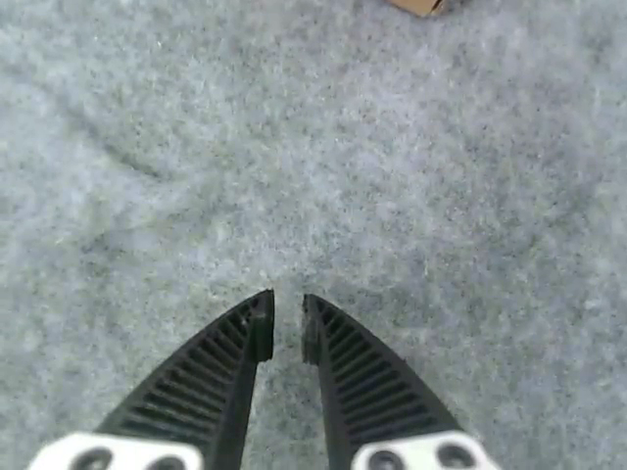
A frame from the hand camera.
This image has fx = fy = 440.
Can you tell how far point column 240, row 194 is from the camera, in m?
0.143m.
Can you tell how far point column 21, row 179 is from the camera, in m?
0.134m.
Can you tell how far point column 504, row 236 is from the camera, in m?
0.151m.
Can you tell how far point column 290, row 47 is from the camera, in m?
0.150m.
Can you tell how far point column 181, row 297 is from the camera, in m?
0.138m.
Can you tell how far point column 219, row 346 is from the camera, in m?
0.105m.
